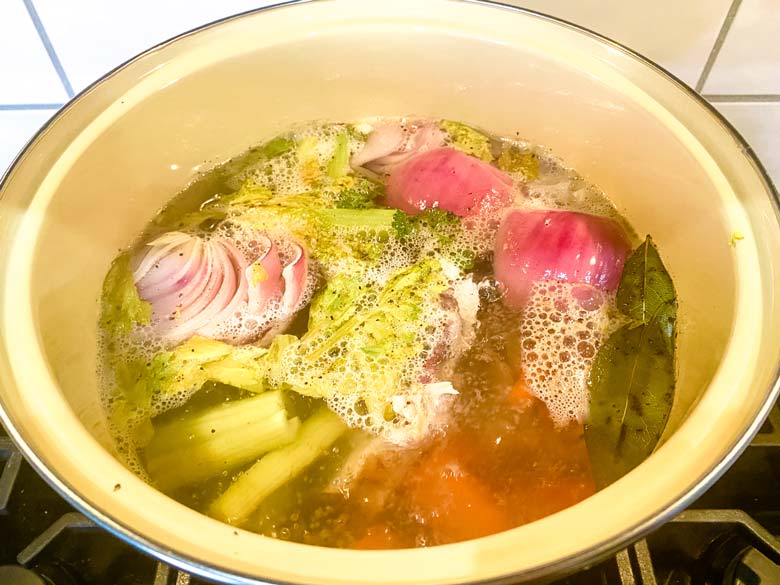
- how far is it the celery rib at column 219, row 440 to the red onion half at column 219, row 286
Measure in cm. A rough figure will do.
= 7
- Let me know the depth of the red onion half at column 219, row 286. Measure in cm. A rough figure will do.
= 42
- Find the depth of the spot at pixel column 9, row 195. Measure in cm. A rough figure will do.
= 38
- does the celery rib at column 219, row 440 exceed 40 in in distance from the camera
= no
